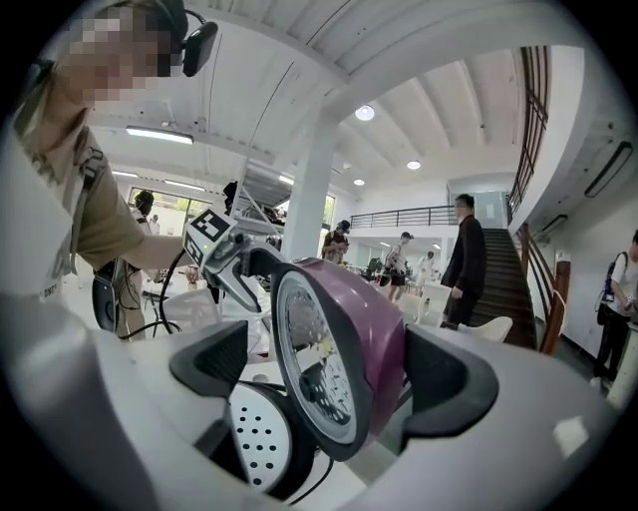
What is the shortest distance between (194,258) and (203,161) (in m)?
3.993

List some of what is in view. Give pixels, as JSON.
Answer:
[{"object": "staircase", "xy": [517, 279]}, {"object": "lid", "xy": [339, 349]}]

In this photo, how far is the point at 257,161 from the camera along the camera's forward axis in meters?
2.254

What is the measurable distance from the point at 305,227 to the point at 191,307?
956mm

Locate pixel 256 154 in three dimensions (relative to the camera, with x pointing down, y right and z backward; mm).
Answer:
(-1695, -1167, -2223)

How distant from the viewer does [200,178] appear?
3.098 meters

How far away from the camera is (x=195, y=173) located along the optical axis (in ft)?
9.755

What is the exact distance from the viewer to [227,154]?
7.728 ft

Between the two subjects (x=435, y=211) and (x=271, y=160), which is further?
(x=435, y=211)

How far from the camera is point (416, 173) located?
5.502 metres

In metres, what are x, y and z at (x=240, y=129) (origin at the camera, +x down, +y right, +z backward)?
(-1.820, -1.235, -1.699)

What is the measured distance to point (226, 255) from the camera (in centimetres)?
22.9

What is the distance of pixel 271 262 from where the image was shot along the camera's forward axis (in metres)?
0.294

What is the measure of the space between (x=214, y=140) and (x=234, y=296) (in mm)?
2956

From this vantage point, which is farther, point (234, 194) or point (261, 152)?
point (261, 152)

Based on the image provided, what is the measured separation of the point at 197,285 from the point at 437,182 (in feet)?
24.790

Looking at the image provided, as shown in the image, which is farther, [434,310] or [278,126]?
[434,310]

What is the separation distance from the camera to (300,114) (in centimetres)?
144.1
